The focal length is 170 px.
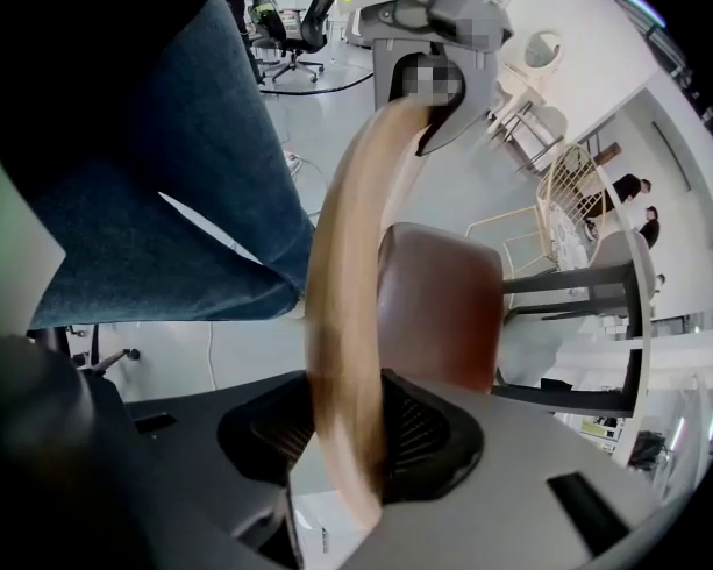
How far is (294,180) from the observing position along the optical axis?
777mm

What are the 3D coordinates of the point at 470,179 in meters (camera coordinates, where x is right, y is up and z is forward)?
(0.833, 0.763, 1.031)

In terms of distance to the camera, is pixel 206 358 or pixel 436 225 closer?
pixel 206 358

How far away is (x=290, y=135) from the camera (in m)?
0.844

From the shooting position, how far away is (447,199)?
0.946 m

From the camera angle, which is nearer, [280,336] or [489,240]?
[280,336]

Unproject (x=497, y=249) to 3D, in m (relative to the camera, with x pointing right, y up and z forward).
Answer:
(0.889, 0.221, 0.925)

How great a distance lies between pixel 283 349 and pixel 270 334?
0.074m

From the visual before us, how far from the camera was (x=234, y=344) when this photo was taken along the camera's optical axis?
575 millimetres

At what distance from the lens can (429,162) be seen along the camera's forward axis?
3.291 feet

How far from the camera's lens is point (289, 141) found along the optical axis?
0.832m

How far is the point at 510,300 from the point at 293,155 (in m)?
1.494

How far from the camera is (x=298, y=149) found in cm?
82.3

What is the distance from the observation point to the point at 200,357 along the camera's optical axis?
56.0 centimetres

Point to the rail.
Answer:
[344, 333]

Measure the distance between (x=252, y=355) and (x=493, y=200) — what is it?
5.631ft

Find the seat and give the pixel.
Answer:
(439, 311)

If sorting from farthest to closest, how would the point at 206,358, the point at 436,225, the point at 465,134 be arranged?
the point at 465,134, the point at 436,225, the point at 206,358

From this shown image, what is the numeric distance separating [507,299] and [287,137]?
1.670 meters
